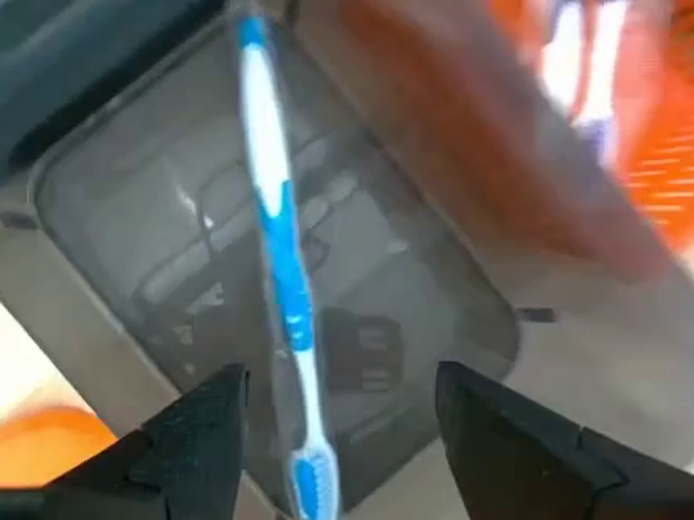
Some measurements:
> Which horizontal and vertical shift centers the end effector on the toothbrush at pixel (312, 460)?
1: left 2 mm / down 65 mm
2: left 2 mm / up 65 mm
1
> Suppose you drive the end effector forward by 30 mm. Would you still come up short of the toothbrush at pixel (312, 460)?
1: No
2: Yes
2
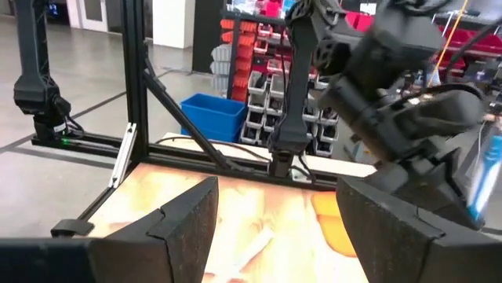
> Which horizontal and vertical shift centers the end effector on the toothbrush at pixel (476, 196)?
1: right 212 mm / up 81 mm
2: left 212 mm / down 81 mm
3: right 212 mm / down 81 mm
4: left 212 mm / up 81 mm
3
> Suppose you drive the end effector forward by 200 mm. Would you still come up short of the toothbrush at pixel (476, 196)?
1: Yes
2: No
2
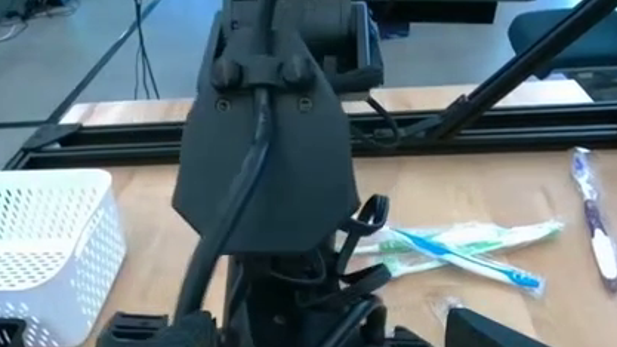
> Suppose you drive the end effector forward by 400 mm. Would you still come up short of the toothbrush at pixel (491, 269)?
1: Yes
2: No
2
